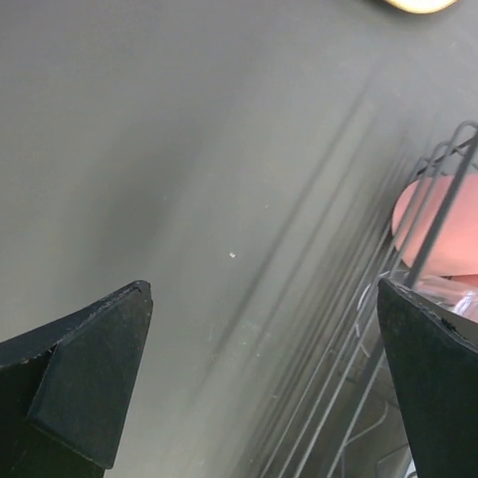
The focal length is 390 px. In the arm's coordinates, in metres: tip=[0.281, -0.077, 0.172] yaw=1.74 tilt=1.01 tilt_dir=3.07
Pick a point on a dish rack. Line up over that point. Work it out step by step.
Dish rack: at (300, 447)
Where the gripper would land: (190, 284)
Offset right in the image ≈ 0.092 m
Offset up in the image ≈ -0.134 m
Image right, in the arm's axes = (cos(yaw), sin(yaw)) = (cos(1.74), sin(1.74)) = (-0.168, 0.986)
Image up, in the arm's axes = (-sin(yaw), cos(yaw)) = (-0.986, -0.168)
Move = offset right × image right + offset up × image up = 0.092 × (-0.168, 0.986) + (-0.134) × (-0.986, -0.168) = (0.117, 0.113) m
New position = tip + move = (0.281, -0.077) + (0.117, 0.113) = (0.398, 0.036) m
Distance to move = √(0.117² + 0.113²) = 0.163 m
Already lined up (within 0.02 m)? 0.163 ≥ 0.02, so no
